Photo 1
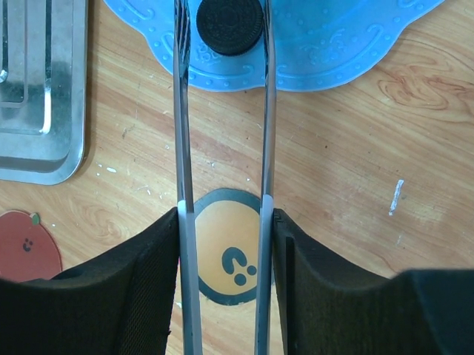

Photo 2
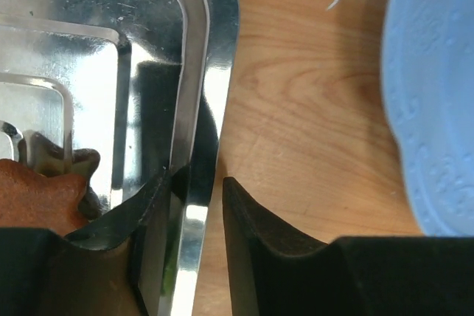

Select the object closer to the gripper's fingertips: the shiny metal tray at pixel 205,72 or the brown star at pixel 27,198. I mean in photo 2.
shiny metal tray
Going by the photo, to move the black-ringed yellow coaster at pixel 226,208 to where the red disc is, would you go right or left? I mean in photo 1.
left
